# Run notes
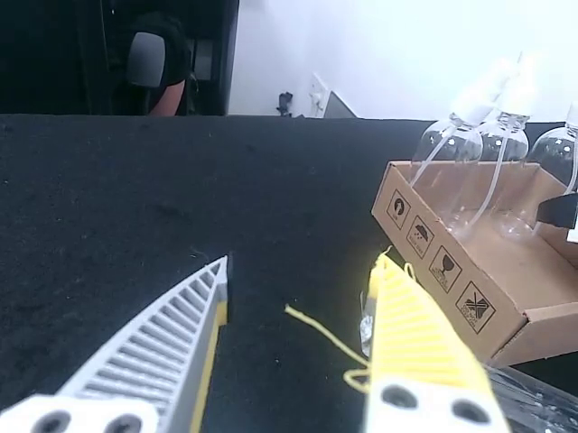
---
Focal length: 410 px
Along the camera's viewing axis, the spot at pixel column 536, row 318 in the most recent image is 8.4 inches out.
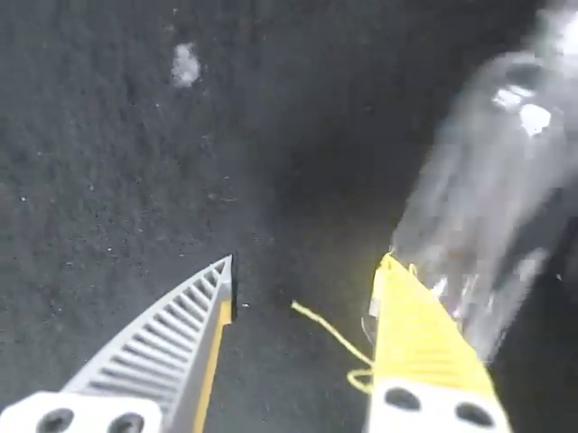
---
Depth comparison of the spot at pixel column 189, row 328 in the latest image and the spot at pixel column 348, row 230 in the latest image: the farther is the spot at pixel column 348, row 230 in the latest image.
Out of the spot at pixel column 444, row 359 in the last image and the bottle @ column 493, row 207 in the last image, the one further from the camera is the bottle @ column 493, row 207 in the last image.
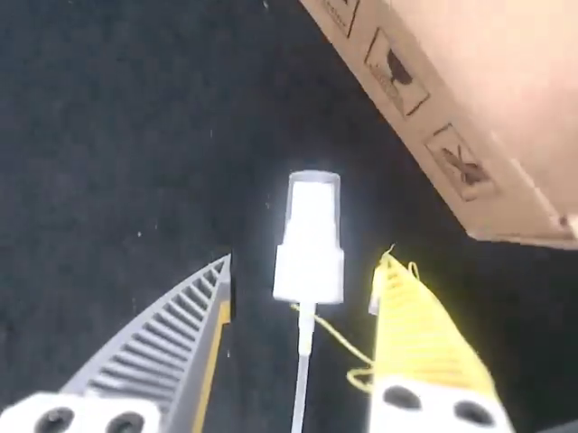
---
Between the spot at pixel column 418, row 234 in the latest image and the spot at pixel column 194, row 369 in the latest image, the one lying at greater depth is the spot at pixel column 418, row 234 in the latest image.
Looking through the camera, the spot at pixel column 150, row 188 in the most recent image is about 6.0 inches away.
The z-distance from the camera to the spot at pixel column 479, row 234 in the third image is 5.6 inches.
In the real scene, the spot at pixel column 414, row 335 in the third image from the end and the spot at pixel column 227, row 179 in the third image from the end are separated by 11.9 inches, point to point.
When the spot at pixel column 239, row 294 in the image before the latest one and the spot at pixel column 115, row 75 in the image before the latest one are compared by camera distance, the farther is the spot at pixel column 239, row 294 in the image before the latest one.
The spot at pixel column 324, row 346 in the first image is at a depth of 9.9 inches.
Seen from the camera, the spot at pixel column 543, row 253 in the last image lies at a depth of 5.8 inches.
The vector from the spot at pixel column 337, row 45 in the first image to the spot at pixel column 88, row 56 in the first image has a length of 35.4 inches.
